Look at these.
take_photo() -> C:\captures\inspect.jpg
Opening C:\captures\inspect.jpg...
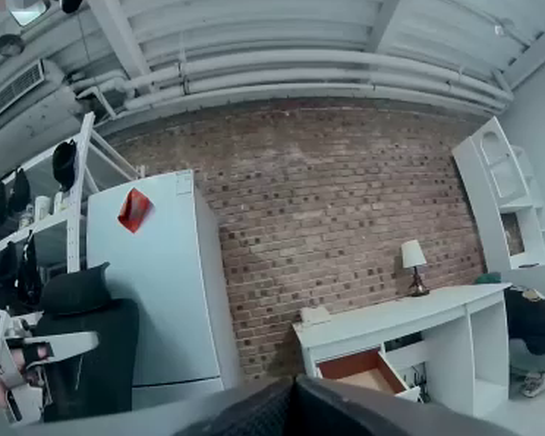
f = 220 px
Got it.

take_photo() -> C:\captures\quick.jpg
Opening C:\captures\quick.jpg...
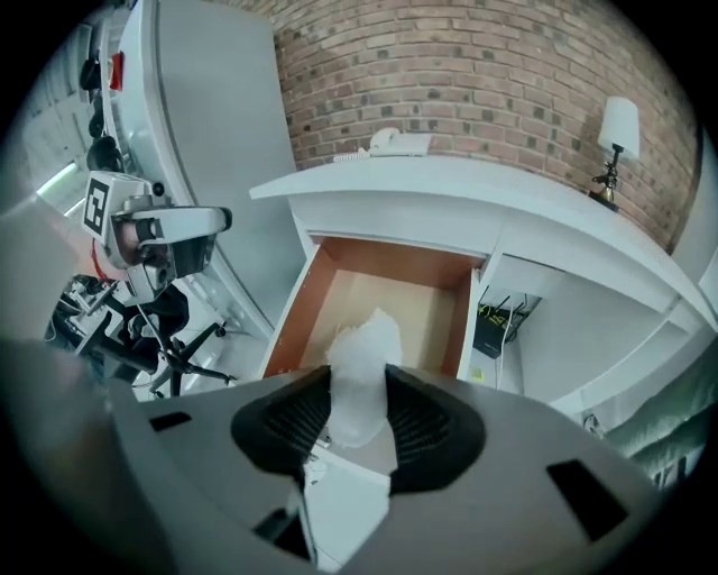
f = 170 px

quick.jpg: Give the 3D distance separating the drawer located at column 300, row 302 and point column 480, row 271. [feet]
1.0

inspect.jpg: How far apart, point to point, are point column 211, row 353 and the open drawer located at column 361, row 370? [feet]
2.1

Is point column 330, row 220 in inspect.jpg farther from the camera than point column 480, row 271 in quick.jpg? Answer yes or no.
yes

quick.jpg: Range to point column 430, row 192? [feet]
0.4

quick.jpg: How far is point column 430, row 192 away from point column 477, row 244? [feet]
0.4

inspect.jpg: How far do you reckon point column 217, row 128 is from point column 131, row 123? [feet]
2.6

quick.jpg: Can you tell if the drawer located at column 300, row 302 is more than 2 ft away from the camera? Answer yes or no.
no

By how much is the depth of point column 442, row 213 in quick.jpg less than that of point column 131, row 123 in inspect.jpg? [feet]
5.2

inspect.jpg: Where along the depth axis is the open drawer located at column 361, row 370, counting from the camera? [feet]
2.5

